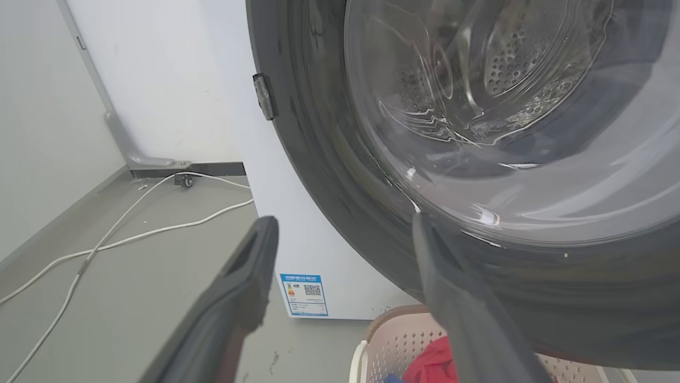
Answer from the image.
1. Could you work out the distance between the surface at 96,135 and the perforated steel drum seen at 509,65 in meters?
Somewhere around 1.155 m.
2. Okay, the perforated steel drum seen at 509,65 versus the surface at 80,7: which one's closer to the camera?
The perforated steel drum seen at 509,65, by the look of it.
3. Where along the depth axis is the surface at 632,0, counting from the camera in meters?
Maybe 0.313 m.
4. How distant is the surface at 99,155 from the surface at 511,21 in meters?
That's roughly 1.169 m.
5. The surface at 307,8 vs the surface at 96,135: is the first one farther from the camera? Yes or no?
no
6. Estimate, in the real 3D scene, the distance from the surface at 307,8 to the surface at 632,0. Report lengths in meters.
It comes to 0.321 m.
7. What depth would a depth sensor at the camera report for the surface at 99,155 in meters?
Its depth is about 1.074 m.
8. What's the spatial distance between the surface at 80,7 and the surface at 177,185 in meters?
I'd say 0.560 m.
